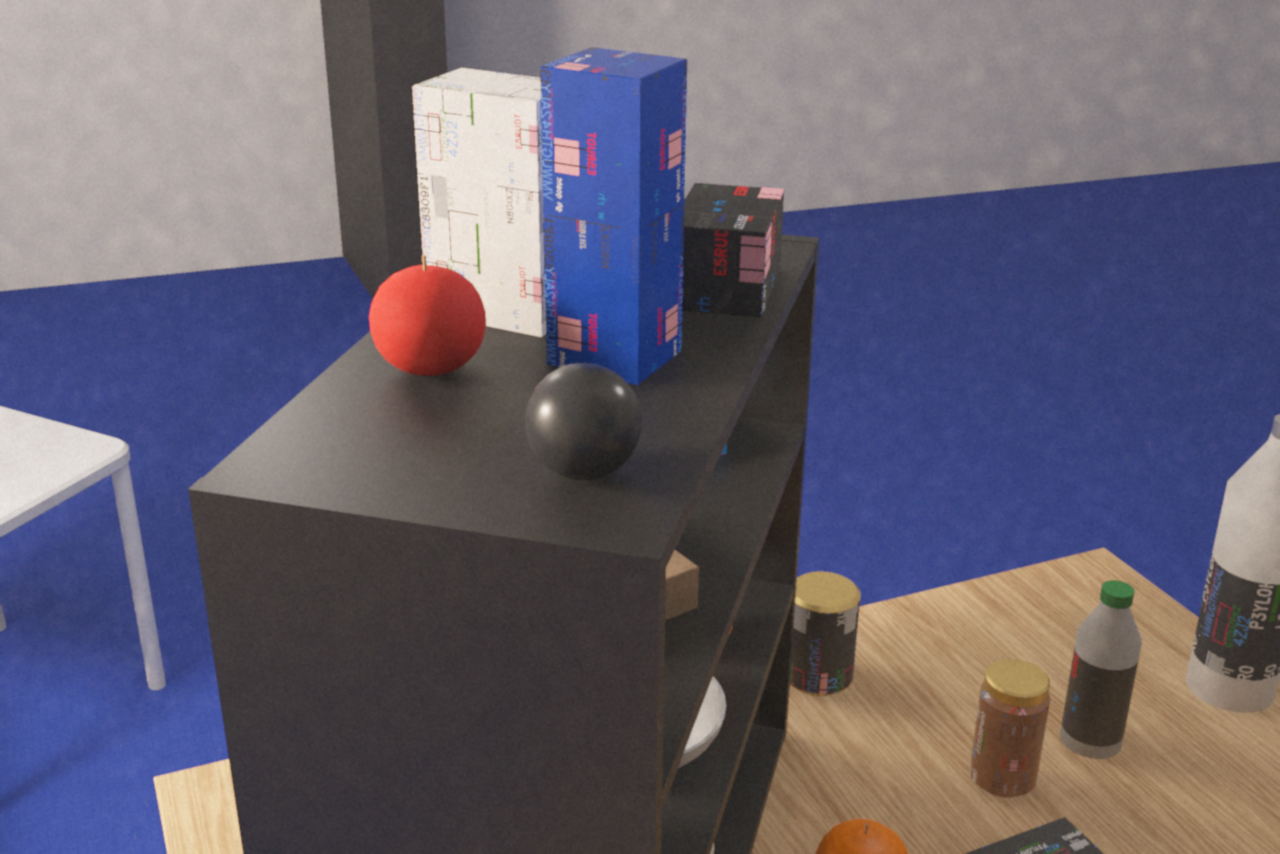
### What's the z-distance of the surface at (722, 550) from the camera? Report lengths in m. Answer in a sentence.
It's 1.09 m away.

### Between the can at (824, 633) and the box at (485, 189), what's the distance? Report lengths in m. Tell me briefly.
Around 0.67 m, point to point.

### Is the ball at (583, 421) nearer the camera than the box at (485, 189), or is it the reverse? Answer in a sentence.
The ball sits closer.

### I need to know which of the surface at (1082, 265) and the can at (824, 633) is farther from the camera. Answer in a sentence.
It's the surface at (1082, 265).

### Please report the distance between the lens and the surface at (1149, 518). Report lengths in m. Tell me briefly.
3.04 m, roughly.

